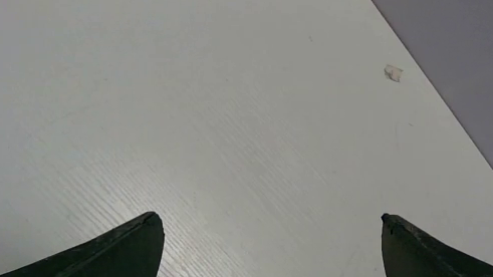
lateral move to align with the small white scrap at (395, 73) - 0.142 m to the right.
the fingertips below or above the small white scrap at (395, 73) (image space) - Below.
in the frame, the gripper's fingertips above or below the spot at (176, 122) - Below.
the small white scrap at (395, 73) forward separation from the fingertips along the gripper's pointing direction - 0.335 m.
